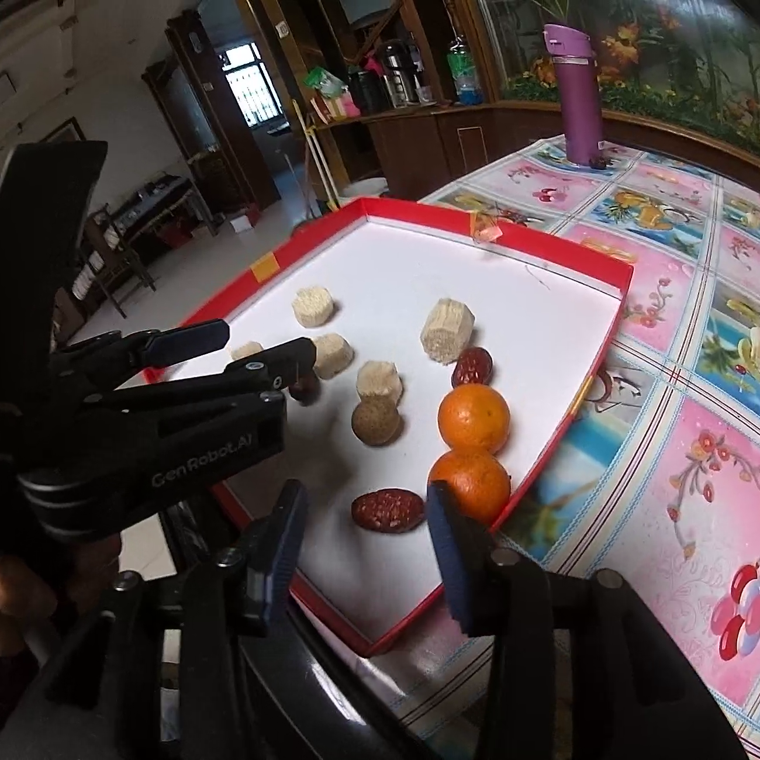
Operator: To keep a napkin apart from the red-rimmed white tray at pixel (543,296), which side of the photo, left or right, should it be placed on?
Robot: left
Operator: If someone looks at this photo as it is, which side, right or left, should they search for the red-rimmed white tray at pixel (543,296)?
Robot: right
